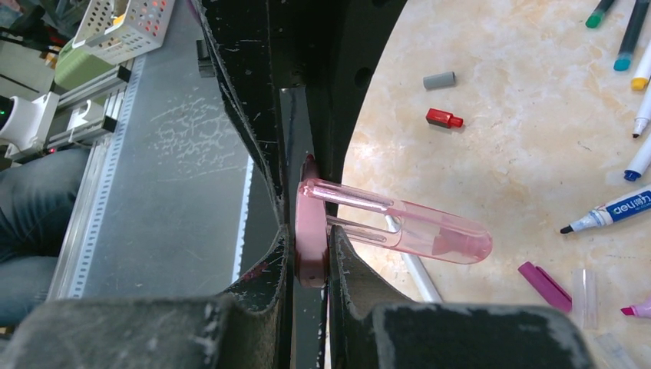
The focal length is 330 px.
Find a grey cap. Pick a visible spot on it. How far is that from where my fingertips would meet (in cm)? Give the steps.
Where the fingertips would meet: pixel (316, 232), depth ≈ 14.9 cm
Grey cap: pixel (439, 80), depth ≈ 33.9 cm
Forward = object depth − fingertip depth = 33.9 − 14.9 = 19.0 cm
Right of the fingertips ≈ 12.1 cm
Down from the fingertips ≈ -13.0 cm
Distance = √(forward² + right² + down²) = √(19.0² + 12.1² + (-13.0)²) = 26.0 cm
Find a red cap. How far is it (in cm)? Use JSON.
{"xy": [444, 118], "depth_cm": 32.0}
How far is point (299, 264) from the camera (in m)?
0.097
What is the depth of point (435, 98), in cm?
34.4
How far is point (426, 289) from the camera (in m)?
0.286
